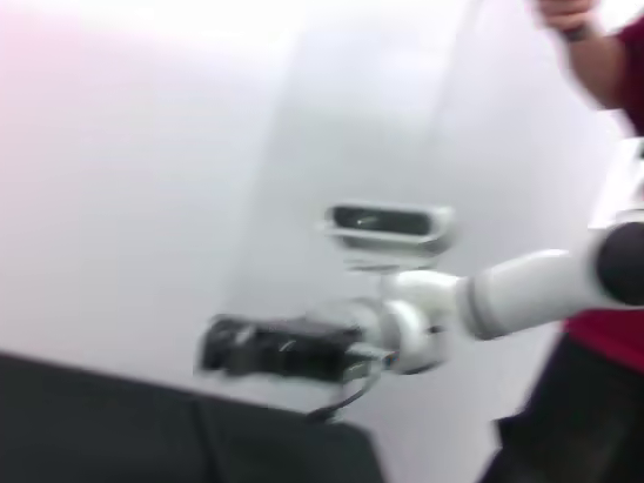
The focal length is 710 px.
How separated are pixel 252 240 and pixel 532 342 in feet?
1.346

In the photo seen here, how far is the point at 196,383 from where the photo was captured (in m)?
0.828

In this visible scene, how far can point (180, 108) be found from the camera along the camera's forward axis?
74.4cm

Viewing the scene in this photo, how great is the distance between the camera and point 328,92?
78.0cm

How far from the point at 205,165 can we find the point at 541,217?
1.410 feet

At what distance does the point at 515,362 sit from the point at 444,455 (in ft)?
0.505

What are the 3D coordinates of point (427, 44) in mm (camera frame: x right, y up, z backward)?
(116, 218, -799)

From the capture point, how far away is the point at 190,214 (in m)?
0.776

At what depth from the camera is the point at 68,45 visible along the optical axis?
0.703m

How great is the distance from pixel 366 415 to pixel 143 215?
1.224 feet

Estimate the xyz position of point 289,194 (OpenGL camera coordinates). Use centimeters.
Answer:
(-3.6, 5.3, -79.9)

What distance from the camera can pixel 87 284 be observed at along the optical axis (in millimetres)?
772

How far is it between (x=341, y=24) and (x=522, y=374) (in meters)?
0.520

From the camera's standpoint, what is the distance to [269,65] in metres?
0.755

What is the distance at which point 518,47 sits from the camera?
2.735ft

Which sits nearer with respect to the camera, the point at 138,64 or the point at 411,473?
the point at 138,64

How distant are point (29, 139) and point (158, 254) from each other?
0.576 ft

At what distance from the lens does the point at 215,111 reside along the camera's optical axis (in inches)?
29.68

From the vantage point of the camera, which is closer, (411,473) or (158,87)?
(158,87)

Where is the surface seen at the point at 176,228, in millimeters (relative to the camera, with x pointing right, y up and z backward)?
(-158, 14, -777)
